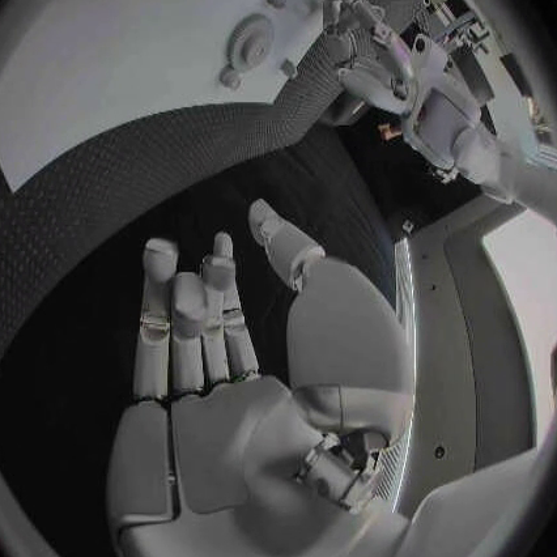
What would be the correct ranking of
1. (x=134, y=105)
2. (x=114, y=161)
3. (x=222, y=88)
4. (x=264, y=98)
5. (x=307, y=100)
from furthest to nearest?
(x=307, y=100)
(x=264, y=98)
(x=222, y=88)
(x=114, y=161)
(x=134, y=105)

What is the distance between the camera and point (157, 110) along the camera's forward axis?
12.0 centimetres

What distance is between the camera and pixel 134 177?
161mm

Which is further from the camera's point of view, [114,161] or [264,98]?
[264,98]

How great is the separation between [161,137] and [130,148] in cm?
4.3

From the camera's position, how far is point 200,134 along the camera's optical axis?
8.40 inches

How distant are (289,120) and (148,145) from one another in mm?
432

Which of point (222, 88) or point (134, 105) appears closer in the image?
point (134, 105)

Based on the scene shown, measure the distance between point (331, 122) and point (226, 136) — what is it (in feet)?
4.359

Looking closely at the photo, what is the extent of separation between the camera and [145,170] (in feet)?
0.566

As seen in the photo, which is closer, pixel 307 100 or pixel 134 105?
pixel 134 105

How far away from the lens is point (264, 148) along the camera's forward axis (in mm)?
487

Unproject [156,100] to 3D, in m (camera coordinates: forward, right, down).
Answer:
(0.108, -0.113, -0.139)

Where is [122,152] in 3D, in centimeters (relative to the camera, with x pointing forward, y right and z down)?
(11.8, -16.0, -10.7)

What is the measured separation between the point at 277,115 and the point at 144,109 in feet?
1.126

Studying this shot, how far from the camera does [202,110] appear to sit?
175 mm

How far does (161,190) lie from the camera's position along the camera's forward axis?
23.8 centimetres

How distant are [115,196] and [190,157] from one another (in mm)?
132

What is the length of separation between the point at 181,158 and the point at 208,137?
0.177 feet

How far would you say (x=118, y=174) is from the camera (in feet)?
0.439

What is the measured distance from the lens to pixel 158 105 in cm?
11.6

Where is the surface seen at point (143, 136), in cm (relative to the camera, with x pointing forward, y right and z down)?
(13.0, -14.3, -12.5)

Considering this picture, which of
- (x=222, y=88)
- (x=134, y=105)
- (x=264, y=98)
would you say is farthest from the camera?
(x=264, y=98)
